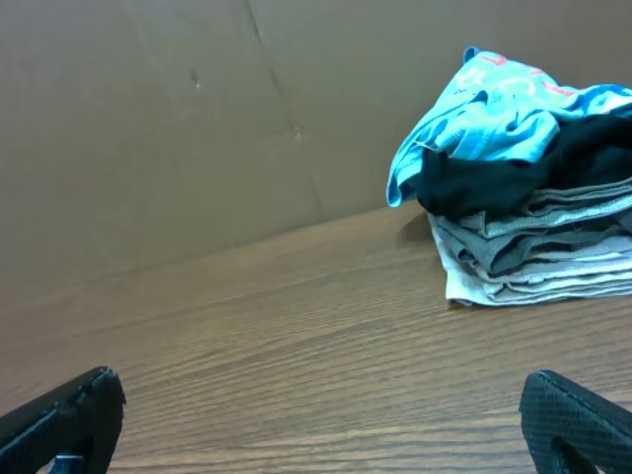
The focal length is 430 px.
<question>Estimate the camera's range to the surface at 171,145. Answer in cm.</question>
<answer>61.1 cm</answer>
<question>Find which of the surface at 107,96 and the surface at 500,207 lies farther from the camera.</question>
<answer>The surface at 107,96</answer>
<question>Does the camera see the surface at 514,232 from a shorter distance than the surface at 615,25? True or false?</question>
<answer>True</answer>
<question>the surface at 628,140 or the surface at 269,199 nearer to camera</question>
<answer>The surface at 628,140</answer>
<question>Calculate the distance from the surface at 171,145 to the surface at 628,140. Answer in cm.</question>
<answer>53.6 cm</answer>
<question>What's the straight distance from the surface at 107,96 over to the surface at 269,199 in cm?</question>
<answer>26.1 cm</answer>
